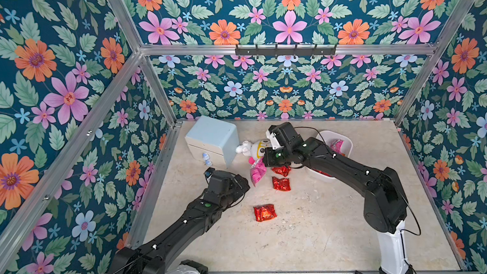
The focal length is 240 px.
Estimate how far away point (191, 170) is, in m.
1.047
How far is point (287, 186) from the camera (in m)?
0.960
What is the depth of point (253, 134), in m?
1.175
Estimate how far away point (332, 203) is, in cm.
93.8
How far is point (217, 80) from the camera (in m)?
1.082
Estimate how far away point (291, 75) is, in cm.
106.9
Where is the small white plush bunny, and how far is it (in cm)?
(244, 148), 105.7 cm
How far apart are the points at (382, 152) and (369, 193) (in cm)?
68.1
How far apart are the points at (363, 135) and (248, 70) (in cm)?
63.8
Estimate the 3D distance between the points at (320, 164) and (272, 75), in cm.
57.7
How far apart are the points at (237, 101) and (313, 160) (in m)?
0.651
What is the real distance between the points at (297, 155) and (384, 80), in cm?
68.6
